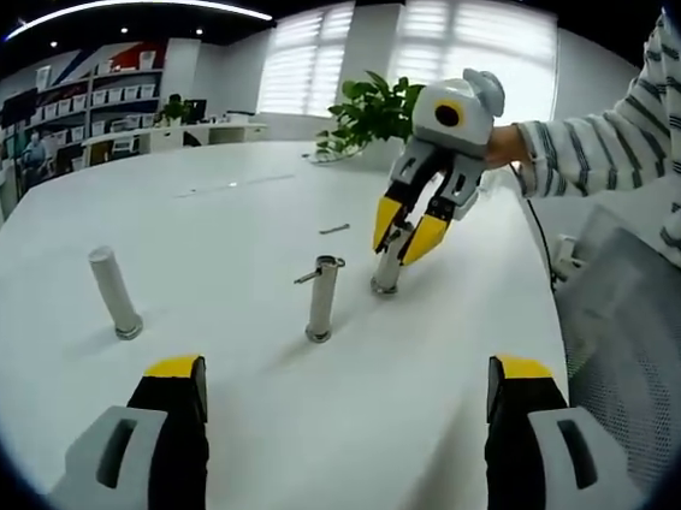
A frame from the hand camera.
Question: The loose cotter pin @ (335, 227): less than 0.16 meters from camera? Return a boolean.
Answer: false

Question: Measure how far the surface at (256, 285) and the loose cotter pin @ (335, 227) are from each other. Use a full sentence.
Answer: The real-world distance between the surface at (256, 285) and the loose cotter pin @ (335, 227) is approximately 0.160 meters.

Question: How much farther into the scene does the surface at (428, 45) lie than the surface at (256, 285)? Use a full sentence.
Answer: Along the optical axis, the surface at (428, 45) is offset behind the surface at (256, 285) by 1.622 meters.

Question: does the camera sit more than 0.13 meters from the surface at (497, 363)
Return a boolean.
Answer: false

